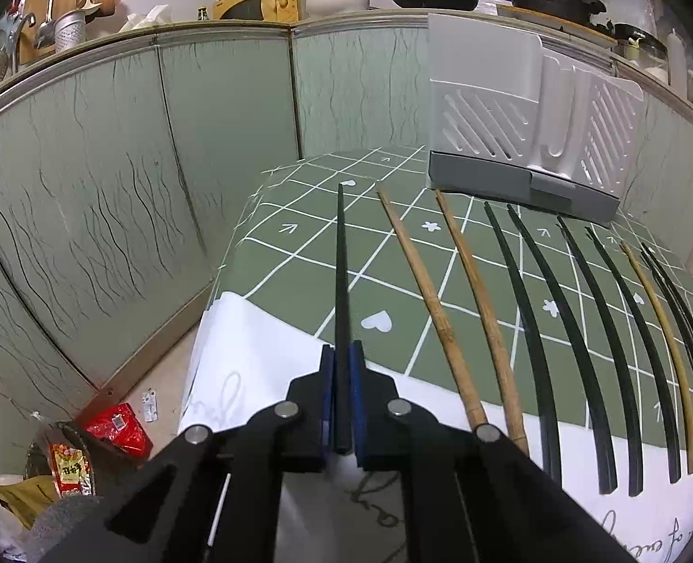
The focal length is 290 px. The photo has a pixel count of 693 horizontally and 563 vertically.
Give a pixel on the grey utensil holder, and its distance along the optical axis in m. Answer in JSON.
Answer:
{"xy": [515, 130], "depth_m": 0.204}

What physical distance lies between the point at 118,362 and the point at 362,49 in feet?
3.303

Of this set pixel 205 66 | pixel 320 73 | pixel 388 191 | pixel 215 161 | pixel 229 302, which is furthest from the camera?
pixel 320 73

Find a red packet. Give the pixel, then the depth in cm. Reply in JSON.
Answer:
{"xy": [117, 430], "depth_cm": 43.9}

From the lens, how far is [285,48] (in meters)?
0.641

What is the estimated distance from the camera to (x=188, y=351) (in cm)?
66.3

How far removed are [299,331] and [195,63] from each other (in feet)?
2.228

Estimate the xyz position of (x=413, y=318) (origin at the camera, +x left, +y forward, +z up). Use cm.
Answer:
(-3.4, 14.4, -1.9)

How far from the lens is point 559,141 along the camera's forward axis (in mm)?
196

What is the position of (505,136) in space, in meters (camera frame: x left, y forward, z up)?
(-0.149, 0.212, 0.135)

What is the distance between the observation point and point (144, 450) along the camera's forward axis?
1.423 feet

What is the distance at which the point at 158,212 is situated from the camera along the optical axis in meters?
0.519

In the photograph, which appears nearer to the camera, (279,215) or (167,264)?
(279,215)

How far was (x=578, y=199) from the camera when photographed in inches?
8.56

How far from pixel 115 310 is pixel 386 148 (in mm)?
624

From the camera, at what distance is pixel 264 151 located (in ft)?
2.484

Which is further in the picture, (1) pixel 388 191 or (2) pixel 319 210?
(1) pixel 388 191

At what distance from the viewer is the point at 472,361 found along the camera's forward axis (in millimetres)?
122

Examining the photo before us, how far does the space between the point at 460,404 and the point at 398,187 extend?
219 mm

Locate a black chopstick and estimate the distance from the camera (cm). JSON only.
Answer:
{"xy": [342, 283], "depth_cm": 16.5}
